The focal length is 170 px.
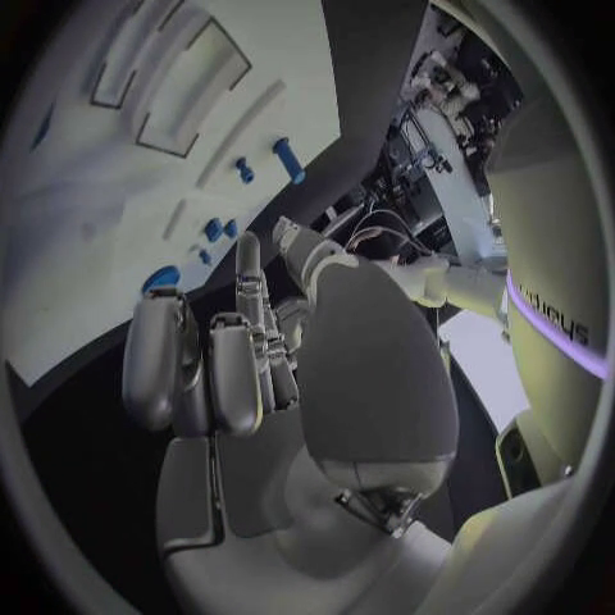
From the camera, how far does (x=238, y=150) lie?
13.1cm

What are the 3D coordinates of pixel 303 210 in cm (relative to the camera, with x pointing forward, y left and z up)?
(46.7, -0.1, 22.4)

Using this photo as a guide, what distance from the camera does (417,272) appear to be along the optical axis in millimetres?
424

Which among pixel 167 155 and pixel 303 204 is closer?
pixel 167 155

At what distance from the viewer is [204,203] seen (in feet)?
0.526

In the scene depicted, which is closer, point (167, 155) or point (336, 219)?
point (167, 155)

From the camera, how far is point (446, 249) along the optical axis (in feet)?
7.577

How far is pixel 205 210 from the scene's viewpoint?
6.78 inches

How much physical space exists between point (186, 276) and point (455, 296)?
2.156 ft

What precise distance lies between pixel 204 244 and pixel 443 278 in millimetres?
577

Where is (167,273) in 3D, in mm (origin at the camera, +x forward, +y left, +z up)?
(196, 191, 38)

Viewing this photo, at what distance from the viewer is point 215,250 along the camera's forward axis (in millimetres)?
283

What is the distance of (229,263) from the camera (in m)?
0.421

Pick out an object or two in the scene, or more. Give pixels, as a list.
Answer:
- board [103, 218]

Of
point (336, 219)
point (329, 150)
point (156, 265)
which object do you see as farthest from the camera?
point (336, 219)

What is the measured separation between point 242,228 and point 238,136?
185mm

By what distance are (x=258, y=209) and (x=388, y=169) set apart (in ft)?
1.779

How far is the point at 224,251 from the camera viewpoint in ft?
1.069
